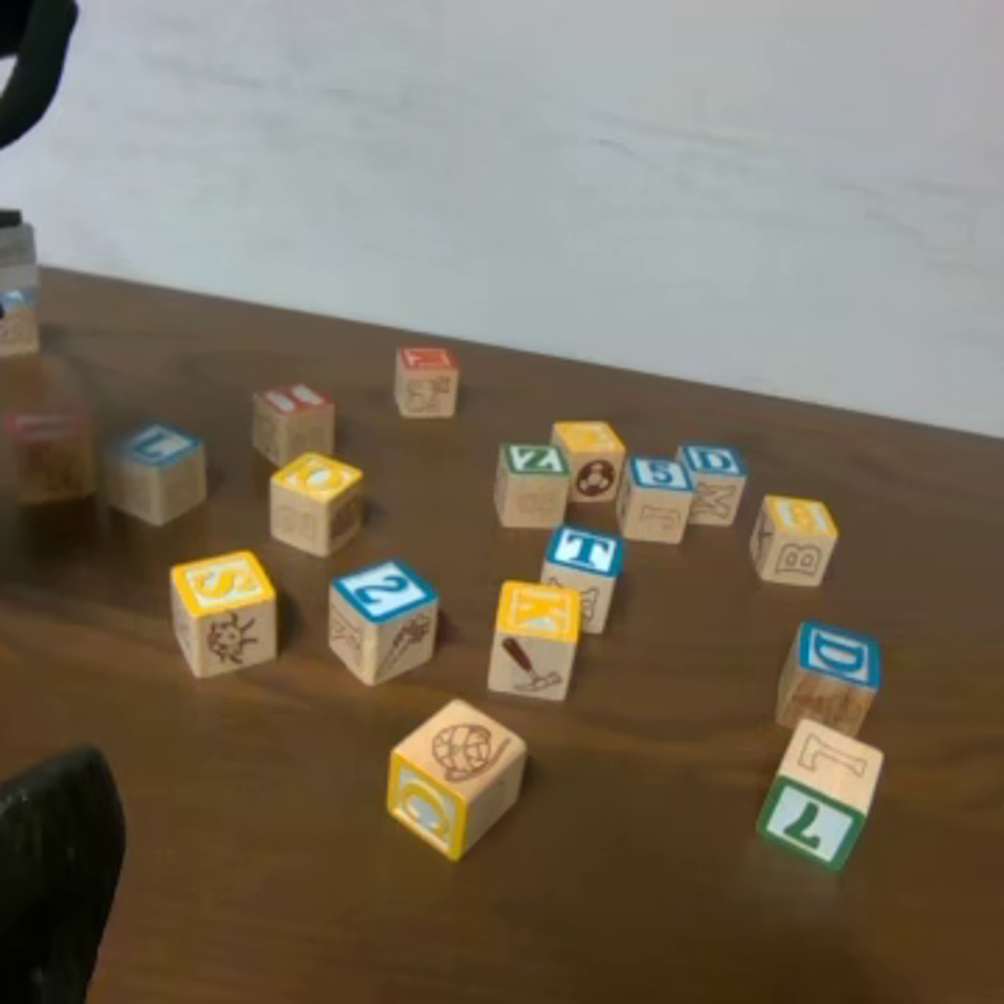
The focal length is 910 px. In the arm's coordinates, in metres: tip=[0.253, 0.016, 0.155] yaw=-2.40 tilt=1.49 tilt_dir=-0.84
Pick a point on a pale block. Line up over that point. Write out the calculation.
Pale block: at (221, 589)
Where the gripper would land: below the picture
Error right in the picture ≈ -0.108 m
Error up in the picture ≈ 0.195 m
Picture right, in the arm's axes = (cos(yaw), sin(yaw)) = (cos(-2.40), sin(-2.40)) = (-0.737, -0.675)
Picture up, in the arm's axes = (-sin(yaw), cos(yaw)) = (0.675, -0.737)
Move = error right × picture right + error up × picture up = -0.108 × (-0.737, -0.675) + 0.195 × (0.675, -0.737) = (0.211, -0.071) m
New position = tip + move = (0.253, 0.016) + (0.211, -0.071) = (0.464, -0.055) m
Length of the move = √(0.211² + (-0.071)²) = 0.223 m
Lined up already (within 0.02 m)? 0.223 ≥ 0.02, so no
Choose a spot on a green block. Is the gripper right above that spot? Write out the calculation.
Green block: at (810, 824)
Where the gripper would land: below the picture
Error right in the picture ≈ 0.099 m
Error up in the picture ≈ 0.140 m
Picture right, in the arm's axes = (cos(yaw), sin(yaw)) = (cos(-2.40), sin(-2.40)) = (-0.737, -0.675)
Picture up, in the arm's axes = (-sin(yaw), cos(yaw)) = (0.675, -0.737)
Move = error right × picture right + error up × picture up = 0.099 × (-0.737, -0.675) + 0.140 × (0.675, -0.737) = (0.022, -0.170) m
New position = tip + move = (0.253, 0.016) + (0.022, -0.170) = (0.275, -0.154) m
Length of the move = √(0.022² + (-0.170)²) = 0.171 m
Lined up (within 0.02 m)? 0.171 ≥ 0.02, so no
